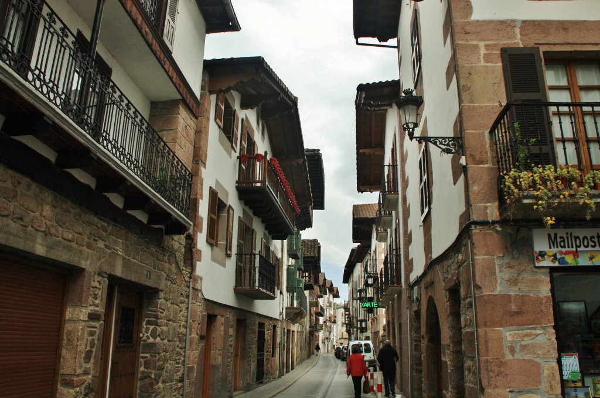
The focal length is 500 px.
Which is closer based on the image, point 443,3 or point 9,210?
point 9,210

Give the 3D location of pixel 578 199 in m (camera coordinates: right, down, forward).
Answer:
(3.15, 0.00, 5.62)

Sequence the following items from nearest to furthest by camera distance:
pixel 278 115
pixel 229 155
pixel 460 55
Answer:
pixel 460 55 < pixel 229 155 < pixel 278 115

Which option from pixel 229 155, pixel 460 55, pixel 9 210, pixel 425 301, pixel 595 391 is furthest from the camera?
pixel 229 155

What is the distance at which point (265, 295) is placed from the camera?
51.7 ft

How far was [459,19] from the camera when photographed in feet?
23.9

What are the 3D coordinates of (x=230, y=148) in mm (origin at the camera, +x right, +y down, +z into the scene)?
(-1966, -1435, 14070)

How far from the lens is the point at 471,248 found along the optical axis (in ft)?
20.6

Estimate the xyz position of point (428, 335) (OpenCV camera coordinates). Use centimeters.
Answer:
(268, 284, 1034)

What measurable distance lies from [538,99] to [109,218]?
6.18m

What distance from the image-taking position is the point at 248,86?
14070mm

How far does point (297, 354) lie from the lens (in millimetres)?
36406

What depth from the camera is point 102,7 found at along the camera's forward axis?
21.0ft

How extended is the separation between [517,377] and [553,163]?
2648mm

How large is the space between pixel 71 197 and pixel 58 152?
708 mm

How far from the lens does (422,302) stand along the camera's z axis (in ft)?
35.6

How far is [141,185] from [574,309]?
19.6ft

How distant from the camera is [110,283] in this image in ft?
26.0

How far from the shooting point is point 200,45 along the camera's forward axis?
11.4m

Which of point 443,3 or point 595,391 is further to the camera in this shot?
point 443,3

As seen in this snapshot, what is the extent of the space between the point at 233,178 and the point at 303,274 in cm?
2857

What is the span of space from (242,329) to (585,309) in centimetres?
1149

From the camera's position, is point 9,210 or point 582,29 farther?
point 582,29
